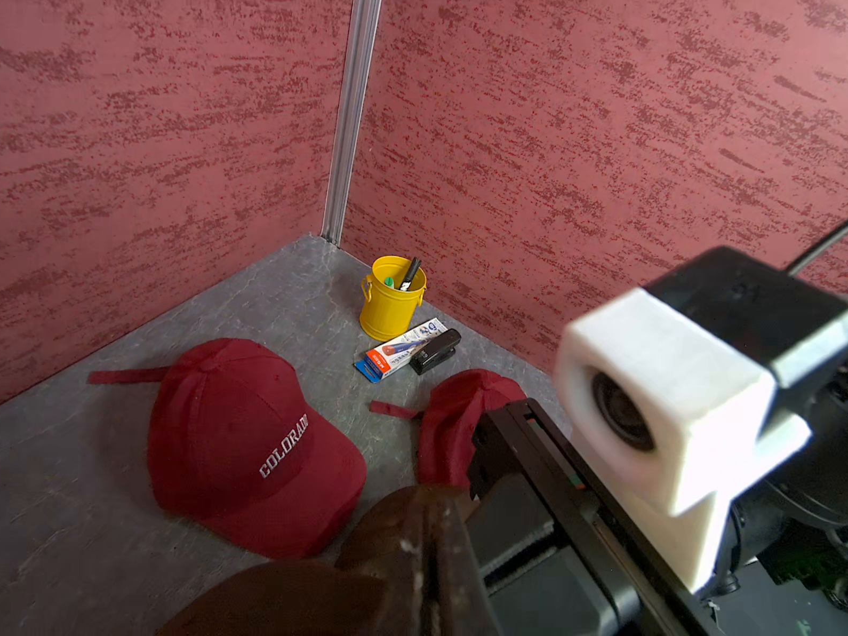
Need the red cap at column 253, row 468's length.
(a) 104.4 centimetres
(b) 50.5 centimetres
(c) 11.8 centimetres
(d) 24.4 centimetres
(d) 24.4 centimetres

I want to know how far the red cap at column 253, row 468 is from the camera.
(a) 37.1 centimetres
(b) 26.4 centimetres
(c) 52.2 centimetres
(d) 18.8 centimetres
(a) 37.1 centimetres

